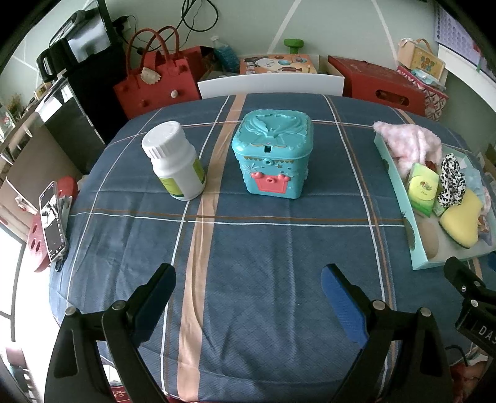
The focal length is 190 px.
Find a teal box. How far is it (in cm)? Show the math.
Pixel: (273, 155)
Opposite edges: (231, 147), (309, 156)
Size in pixels = sqrt((309 - 231)^2 + (156 - 147)^2) = 79 px
Real size: about 7.5 cm
Distance from the camera = focal length * real size / size in pixels = 190 * 7.5 / 79 = 18.0 cm
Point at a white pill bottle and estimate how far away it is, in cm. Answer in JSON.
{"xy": [174, 161], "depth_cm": 19.5}
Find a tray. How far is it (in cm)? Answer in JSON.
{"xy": [395, 183], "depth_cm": 20.2}
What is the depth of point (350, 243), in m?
0.187
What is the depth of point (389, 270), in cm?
16.2
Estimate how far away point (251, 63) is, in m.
0.471
